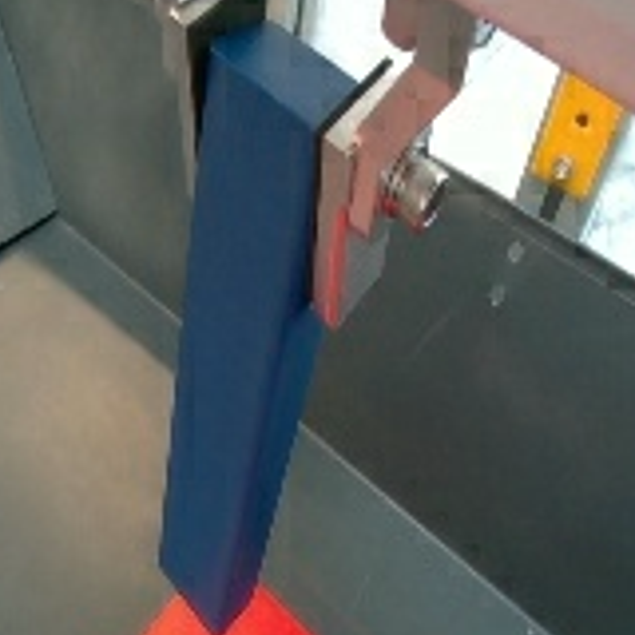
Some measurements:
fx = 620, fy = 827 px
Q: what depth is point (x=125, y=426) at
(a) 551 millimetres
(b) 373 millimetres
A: (b) 373 millimetres
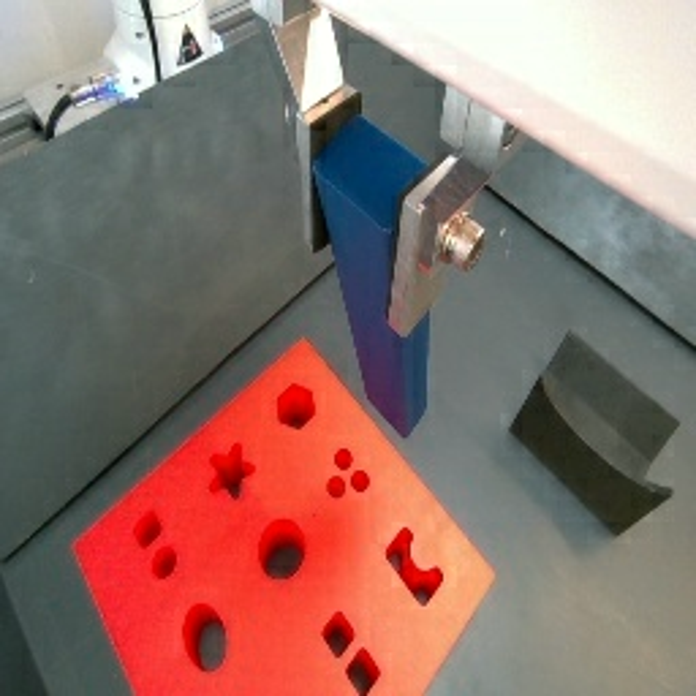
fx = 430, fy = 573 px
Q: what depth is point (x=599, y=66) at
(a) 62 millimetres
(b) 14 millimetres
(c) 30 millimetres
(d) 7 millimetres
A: (a) 62 millimetres
